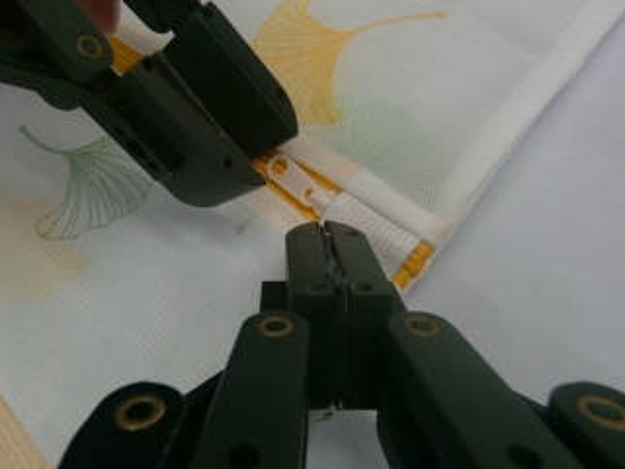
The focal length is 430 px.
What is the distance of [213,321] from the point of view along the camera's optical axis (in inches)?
4.35

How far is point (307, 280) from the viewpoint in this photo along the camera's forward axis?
6.6cm

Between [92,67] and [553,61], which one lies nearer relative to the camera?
[92,67]

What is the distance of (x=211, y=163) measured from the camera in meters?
0.095

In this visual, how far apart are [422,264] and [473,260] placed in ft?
0.048

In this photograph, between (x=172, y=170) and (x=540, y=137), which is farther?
(x=540, y=137)

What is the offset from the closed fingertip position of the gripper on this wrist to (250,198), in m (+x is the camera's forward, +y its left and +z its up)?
(0.010, 0.020, 0.017)

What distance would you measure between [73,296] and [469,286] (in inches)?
4.25

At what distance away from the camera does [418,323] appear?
2.42 inches

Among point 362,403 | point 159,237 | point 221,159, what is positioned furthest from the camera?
point 159,237

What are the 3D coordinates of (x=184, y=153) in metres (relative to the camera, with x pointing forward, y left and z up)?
(0.095, 0.029, 0.018)

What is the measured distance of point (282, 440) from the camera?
0.040 meters

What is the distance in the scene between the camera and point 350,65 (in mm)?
138

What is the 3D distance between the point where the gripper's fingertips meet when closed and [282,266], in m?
0.010

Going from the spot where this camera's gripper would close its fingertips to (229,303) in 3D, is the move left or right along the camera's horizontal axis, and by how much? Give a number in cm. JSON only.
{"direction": "left", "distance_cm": 2.4}

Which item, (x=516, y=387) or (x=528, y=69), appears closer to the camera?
(x=516, y=387)

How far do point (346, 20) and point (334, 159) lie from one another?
56 mm

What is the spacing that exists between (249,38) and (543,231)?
112 millimetres

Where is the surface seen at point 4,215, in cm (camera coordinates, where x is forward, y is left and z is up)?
(13.1, 10.0, 0.6)

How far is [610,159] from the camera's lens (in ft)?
0.390

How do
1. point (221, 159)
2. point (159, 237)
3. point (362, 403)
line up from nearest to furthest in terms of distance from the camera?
point (362, 403), point (221, 159), point (159, 237)

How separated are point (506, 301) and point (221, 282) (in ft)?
0.238

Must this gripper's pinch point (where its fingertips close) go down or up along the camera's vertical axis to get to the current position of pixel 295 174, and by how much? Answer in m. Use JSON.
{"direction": "up", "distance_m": 0.024}

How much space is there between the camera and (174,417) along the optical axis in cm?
4.5

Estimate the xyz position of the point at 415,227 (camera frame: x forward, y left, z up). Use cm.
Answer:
(10.9, -2.6, 0.2)

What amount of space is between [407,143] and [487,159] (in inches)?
0.87

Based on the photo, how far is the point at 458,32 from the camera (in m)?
0.139
